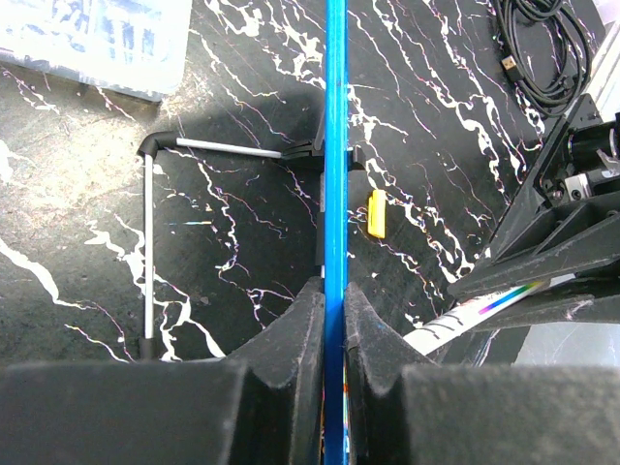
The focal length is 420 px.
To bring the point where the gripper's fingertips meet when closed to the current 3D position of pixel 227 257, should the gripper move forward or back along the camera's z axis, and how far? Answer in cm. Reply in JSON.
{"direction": "forward", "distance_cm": 15.8}

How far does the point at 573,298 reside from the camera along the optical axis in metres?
0.165

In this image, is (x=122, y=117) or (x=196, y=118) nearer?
(x=122, y=117)

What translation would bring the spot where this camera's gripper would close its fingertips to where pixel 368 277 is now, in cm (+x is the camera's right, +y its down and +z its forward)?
(4.4, 2.1, 21.9)

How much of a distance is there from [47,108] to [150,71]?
0.064 metres

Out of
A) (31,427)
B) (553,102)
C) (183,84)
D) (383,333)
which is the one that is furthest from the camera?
(553,102)

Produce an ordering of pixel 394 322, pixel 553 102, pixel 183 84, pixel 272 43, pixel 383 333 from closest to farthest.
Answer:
pixel 383 333, pixel 183 84, pixel 272 43, pixel 394 322, pixel 553 102

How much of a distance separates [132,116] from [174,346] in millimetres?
154

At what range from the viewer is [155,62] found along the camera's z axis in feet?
0.861

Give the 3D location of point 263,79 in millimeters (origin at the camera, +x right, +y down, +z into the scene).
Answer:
(-36, -118, 328)

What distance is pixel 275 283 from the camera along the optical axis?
324mm

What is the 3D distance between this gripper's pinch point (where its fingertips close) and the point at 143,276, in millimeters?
174

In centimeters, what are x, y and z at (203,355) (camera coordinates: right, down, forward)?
(-7.3, 8.5, 29.4)

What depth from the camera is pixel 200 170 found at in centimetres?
30.1

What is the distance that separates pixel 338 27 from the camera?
0.412ft

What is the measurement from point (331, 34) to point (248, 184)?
20.1 cm

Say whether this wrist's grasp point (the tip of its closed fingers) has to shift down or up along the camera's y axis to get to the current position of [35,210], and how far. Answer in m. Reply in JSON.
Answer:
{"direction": "up", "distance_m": 0.032}

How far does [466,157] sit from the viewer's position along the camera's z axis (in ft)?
1.449

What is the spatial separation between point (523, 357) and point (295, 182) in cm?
35.2

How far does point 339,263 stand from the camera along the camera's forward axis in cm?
12.3

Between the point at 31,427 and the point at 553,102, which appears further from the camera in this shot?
the point at 553,102

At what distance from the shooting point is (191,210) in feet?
0.972

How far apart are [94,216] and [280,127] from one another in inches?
5.81

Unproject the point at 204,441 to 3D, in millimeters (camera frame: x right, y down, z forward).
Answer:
(-7, 15, 30)

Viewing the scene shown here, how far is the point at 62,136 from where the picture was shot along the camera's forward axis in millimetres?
261

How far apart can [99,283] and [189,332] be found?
65mm

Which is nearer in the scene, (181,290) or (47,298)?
(47,298)
